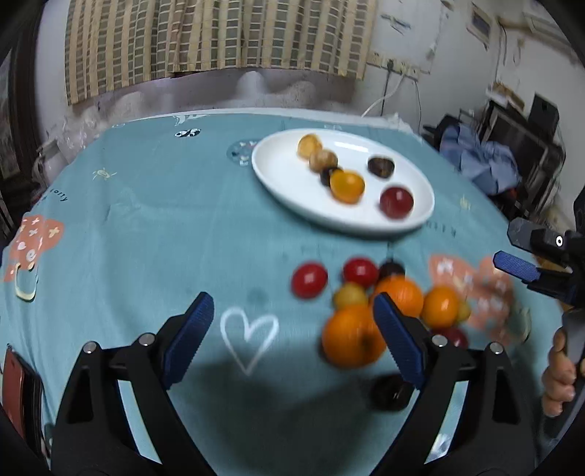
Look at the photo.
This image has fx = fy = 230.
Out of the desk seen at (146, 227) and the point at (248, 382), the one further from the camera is the desk seen at (146, 227).
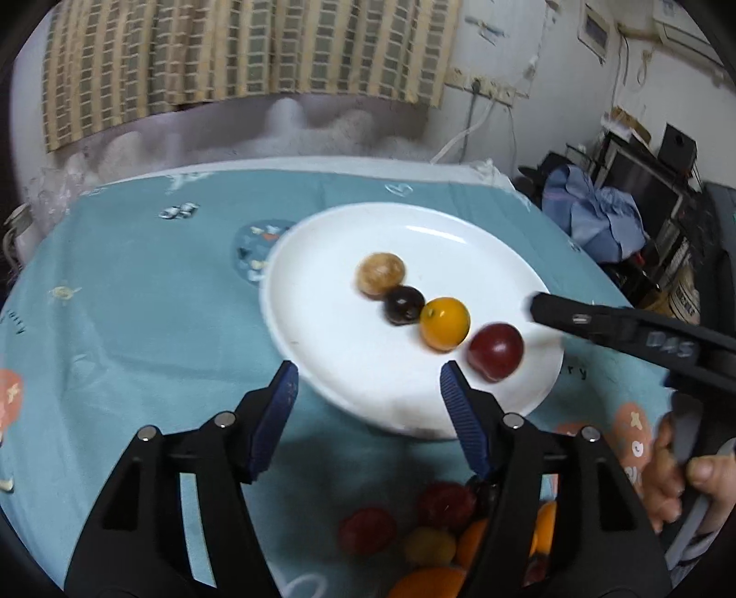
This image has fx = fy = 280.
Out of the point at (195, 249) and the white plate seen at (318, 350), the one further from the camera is the point at (195, 249).
